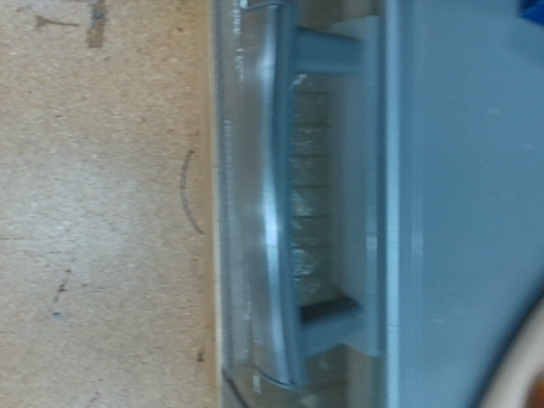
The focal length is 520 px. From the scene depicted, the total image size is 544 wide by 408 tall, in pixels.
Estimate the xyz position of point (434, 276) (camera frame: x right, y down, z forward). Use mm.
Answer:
(61, 29, 205)

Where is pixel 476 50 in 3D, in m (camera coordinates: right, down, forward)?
(0.074, -0.057, 0.197)

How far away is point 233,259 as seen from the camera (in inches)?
13.86

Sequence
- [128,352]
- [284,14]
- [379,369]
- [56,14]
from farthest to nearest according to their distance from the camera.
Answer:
[128,352], [56,14], [379,369], [284,14]

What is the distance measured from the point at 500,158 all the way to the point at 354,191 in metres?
0.059

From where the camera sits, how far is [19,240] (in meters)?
0.389

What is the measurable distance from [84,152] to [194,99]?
93 mm

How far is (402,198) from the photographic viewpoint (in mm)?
198

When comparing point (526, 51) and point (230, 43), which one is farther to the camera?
point (230, 43)

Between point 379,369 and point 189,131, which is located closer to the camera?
point 379,369

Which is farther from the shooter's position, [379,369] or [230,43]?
[230,43]

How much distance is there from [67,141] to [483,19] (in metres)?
0.304

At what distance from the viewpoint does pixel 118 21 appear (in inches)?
15.22

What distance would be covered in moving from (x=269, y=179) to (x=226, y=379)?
0.231 metres

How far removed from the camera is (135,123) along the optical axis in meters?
0.401

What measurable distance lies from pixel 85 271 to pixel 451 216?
0.988ft

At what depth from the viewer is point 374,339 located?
207 millimetres

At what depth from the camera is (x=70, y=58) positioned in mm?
381

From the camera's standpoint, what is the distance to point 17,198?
385 mm

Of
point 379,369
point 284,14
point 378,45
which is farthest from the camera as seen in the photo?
point 379,369

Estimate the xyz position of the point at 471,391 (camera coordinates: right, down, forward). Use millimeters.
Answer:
(79, 78, 215)

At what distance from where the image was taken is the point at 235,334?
0.359m

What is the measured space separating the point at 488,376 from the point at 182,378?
292 mm
